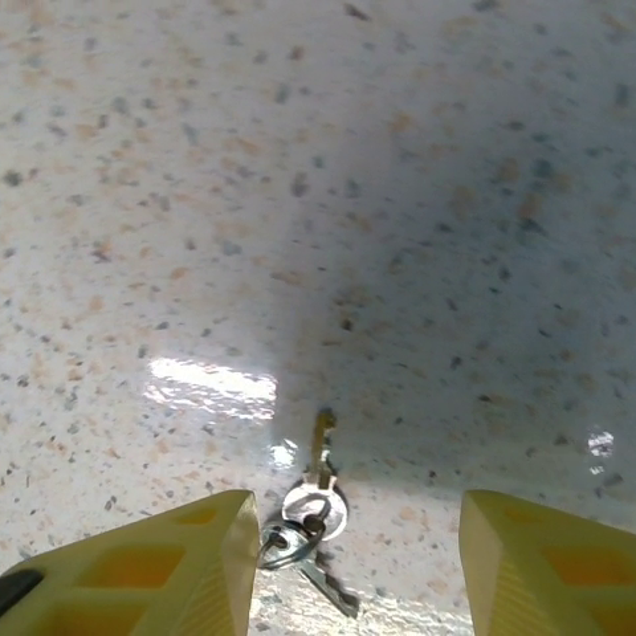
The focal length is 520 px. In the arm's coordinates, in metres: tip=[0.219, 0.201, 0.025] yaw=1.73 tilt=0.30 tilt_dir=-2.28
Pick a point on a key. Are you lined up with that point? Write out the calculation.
Key: at (319, 459)
Spot straight below the gripper: (372, 471)
Gap right in the image ≈ -0.011 m
Gap up in the image ≈ 0.002 m
Image right, in the arm's axes = (cos(yaw), sin(yaw)) = (cos(1.73), sin(1.73)) = (-0.159, 0.987)
Image up, in the arm's axes = (-sin(yaw), cos(yaw)) = (-0.987, -0.159)
Move = gap right × image right + gap up × image up = -0.011 × (-0.159, 0.987) + 0.002 × (-0.987, -0.159) = (0.000, -0.011) m
Goal = tip + move = (0.219, 0.201) + (0.000, -0.011) = (0.219, 0.190) m
Distance to move = √(0.000² + (-0.011)²) = 0.011 m
Lined up (within 0.02 m)? 0.011 < 0.02, so yes
